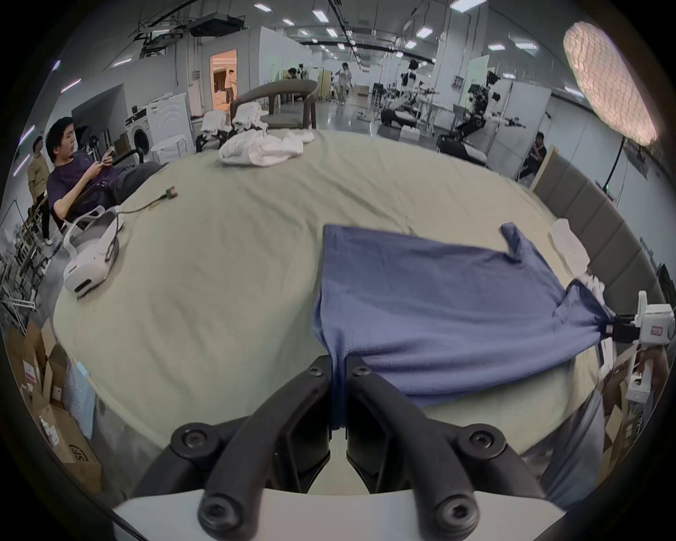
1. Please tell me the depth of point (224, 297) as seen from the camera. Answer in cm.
About 24.7 centimeters from the camera.
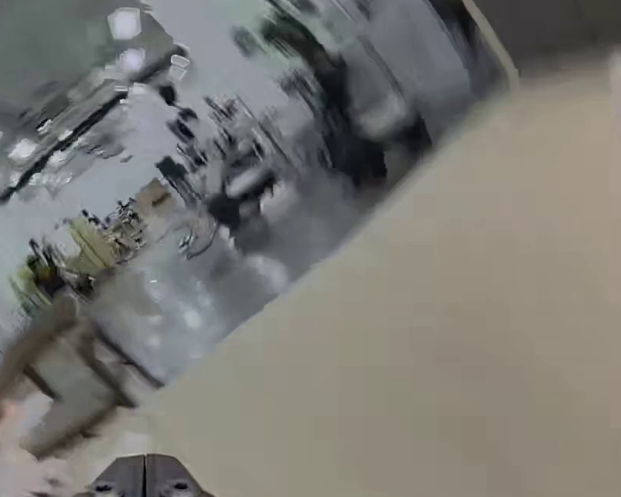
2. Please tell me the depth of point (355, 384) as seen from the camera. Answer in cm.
About 60.2 centimeters from the camera.
